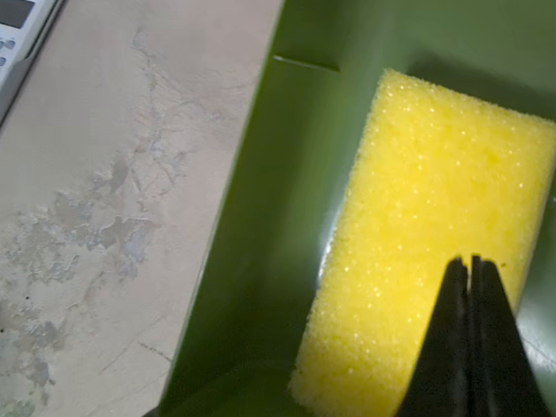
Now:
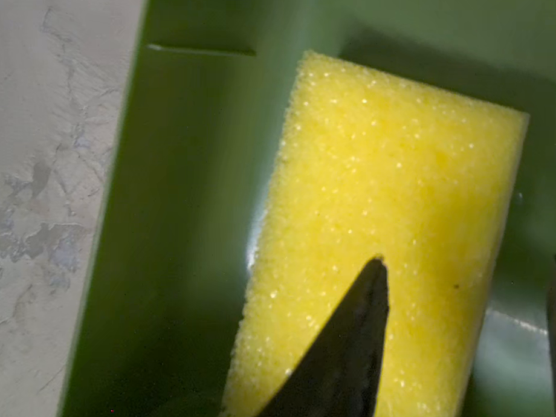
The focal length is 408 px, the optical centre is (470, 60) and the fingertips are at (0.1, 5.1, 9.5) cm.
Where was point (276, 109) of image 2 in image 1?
[356, 115]
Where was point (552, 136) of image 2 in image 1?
out of view
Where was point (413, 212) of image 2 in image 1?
[468, 203]
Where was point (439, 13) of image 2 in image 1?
[491, 43]
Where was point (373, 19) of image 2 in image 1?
[435, 46]
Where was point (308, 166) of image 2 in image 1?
[382, 161]
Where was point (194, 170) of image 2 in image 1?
[288, 161]
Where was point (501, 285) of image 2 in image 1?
[536, 270]
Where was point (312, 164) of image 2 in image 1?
[386, 160]
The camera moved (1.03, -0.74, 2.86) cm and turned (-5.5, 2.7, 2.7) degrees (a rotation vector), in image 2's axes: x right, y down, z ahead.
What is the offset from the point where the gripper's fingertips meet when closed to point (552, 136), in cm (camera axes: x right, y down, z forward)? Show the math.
Match in image 1: out of view, so can't triangulate
Estimated depth ~ 12.1 cm
Right of the camera ~ 2.4 cm
Down from the camera ~ 2.1 cm
From the fingertips = (right, down, depth) - fingertips = (2.4, 2.1, 12.1) - (0.1, 5.1, 9.5) = (2.3, -3.0, 2.6) cm
Is that point where the fingertips would close? no
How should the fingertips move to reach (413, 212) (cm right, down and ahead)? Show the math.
Match in image 1: (468, 203)
Lens distortion: small
With the camera's turn undone = (468, 203) rotated by (5.5, -2.7, -2.7) degrees = (455, 161)
Parallax in y = 161 - 212 = -51 px
Pixels from centre = 161 - 60 = 101 px
Depth = (focal length * move down - pixels from centre * move ahead) / parallax = (408 * (-0.74) - 101 * 2.86) / (-51) = (-301.92 - 288.86) / (-51) = -590.78 / (-51) = 11.6 cm
Right of the camera ~ -1.6 cm
Down from the camera ~ 4.0 cm
From the fingertips = (right, down, depth) - fingertips = (-1.6, 4.0, 11.6) - (0.1, 5.1, 9.5) = (-1.7, -1.1, 2.1) cm
Is that point where the fingertips would close? no
